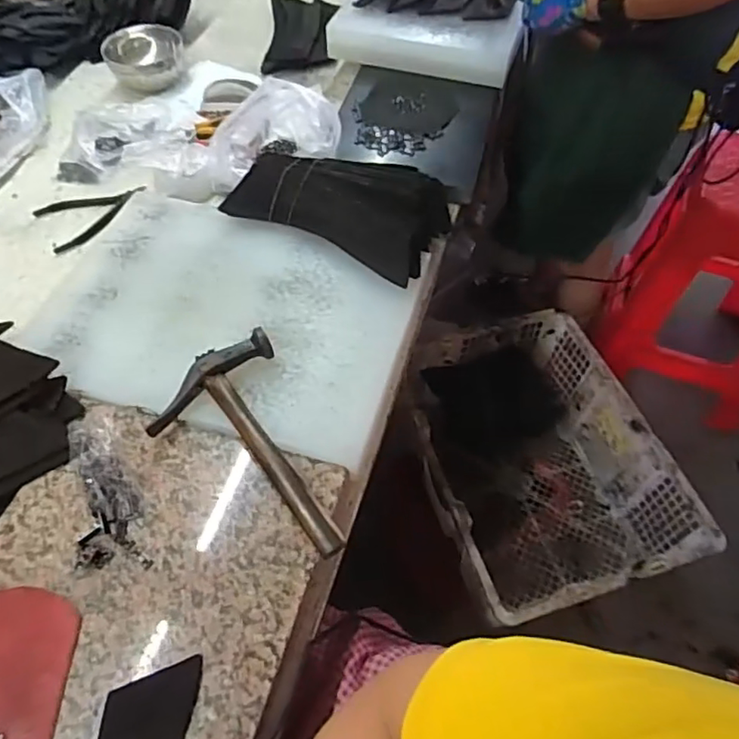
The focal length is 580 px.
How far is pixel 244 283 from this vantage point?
26.64 inches

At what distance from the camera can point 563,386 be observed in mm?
1070

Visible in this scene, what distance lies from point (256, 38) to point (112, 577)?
95.4 cm

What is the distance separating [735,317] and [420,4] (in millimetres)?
1168

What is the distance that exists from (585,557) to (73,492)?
77.6 centimetres

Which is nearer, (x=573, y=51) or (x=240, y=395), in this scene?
(x=240, y=395)

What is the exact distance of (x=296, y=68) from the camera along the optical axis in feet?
3.307

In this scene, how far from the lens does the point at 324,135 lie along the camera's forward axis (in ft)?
2.662

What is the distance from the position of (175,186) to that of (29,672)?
60.8 cm

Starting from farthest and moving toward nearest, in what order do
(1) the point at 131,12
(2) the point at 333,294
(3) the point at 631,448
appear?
(1) the point at 131,12 → (3) the point at 631,448 → (2) the point at 333,294

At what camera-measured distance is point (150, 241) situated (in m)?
0.719

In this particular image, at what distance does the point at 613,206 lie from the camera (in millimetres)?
925

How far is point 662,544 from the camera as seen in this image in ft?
2.951

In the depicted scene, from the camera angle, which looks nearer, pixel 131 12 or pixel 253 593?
pixel 253 593

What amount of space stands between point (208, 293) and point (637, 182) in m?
0.668

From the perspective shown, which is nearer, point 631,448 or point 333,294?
point 333,294

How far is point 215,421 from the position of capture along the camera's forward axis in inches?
23.20

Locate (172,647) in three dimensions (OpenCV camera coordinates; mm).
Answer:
(-161, 227, 465)

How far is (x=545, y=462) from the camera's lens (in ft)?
3.448

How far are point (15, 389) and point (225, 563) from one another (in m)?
0.275

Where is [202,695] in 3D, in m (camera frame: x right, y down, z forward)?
(-0.131, 0.255, 0.443)

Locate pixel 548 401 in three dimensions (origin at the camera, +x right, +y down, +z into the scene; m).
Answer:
(0.334, 0.061, 1.090)

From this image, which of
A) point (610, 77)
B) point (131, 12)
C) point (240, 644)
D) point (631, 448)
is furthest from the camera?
point (131, 12)
